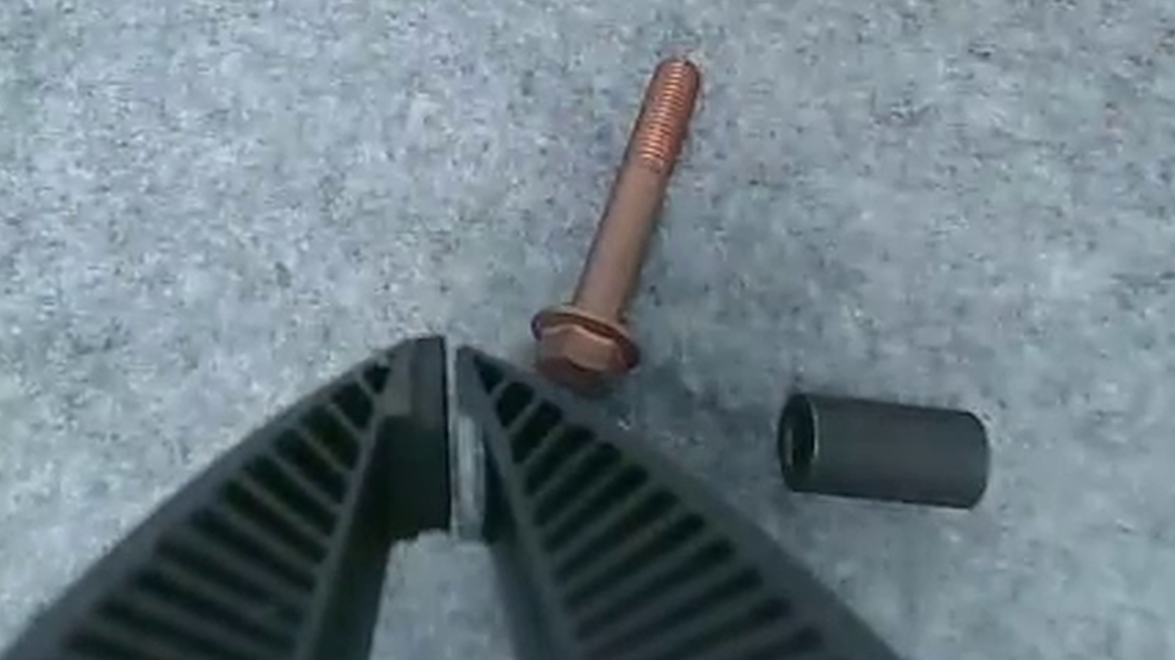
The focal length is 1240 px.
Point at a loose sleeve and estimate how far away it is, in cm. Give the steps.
Location: (884, 452)
Edge pixels: (779, 439), (990, 463)
Span in pixels = sqrt((990 - 779)^2 + (463 - 439)^2) = 212 px
Actual span ≈ 3.7 cm
Distance from the camera = focal length * actual span / span in pixels = 1240 * 3.7 / 212 = 21.6 cm
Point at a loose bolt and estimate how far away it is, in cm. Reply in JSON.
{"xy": [631, 224], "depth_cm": 23.9}
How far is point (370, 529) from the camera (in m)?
0.111
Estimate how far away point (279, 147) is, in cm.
24.3
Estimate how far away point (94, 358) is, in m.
0.220
